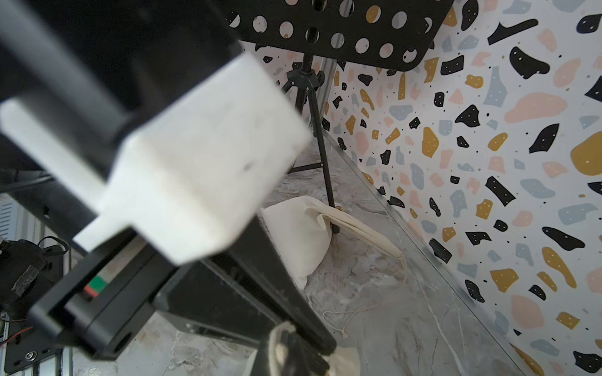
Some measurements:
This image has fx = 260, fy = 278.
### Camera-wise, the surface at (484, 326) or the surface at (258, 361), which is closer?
surface at (258, 361)

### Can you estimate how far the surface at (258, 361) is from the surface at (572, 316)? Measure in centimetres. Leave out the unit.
61.5

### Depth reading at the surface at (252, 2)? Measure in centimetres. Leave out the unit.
39.9

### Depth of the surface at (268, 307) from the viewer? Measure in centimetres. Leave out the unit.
10.8

